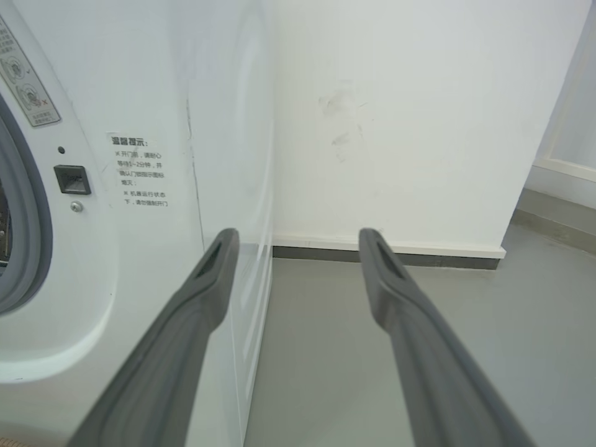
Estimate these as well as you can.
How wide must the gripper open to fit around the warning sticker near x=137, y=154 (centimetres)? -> 3.3
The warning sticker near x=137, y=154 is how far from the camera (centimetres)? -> 19.7
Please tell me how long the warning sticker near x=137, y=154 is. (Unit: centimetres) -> 4.9
